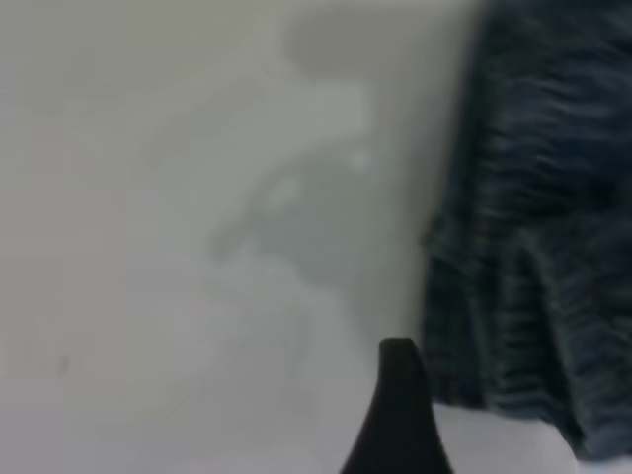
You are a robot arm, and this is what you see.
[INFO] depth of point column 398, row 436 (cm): 9.0
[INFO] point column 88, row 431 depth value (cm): 28.9
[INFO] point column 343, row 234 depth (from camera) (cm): 26.7
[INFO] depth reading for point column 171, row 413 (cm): 28.4
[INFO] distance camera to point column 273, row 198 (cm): 26.8
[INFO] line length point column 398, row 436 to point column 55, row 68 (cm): 24.7
